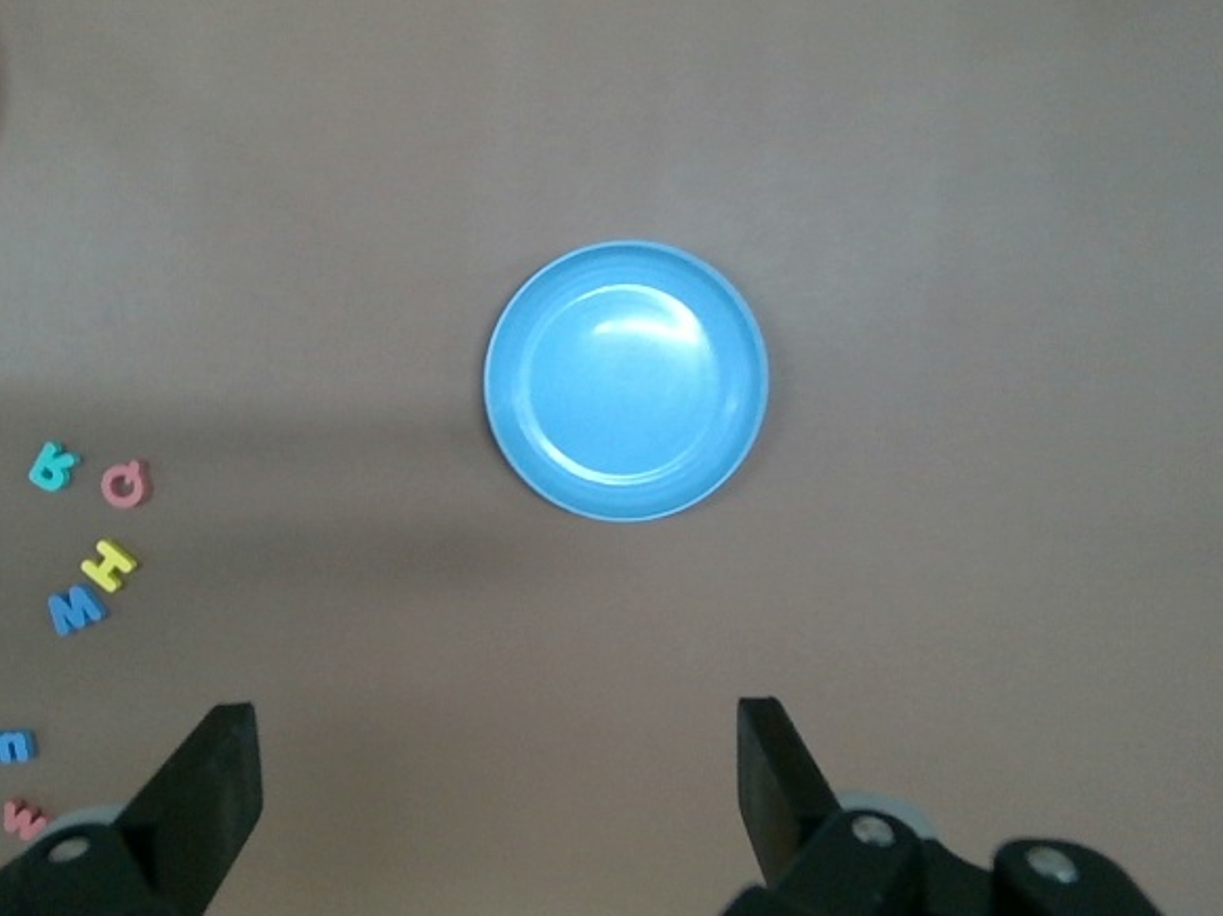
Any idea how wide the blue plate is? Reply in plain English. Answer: It measures about 20.1 cm.
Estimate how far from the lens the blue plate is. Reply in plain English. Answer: The depth is 59.2 cm.
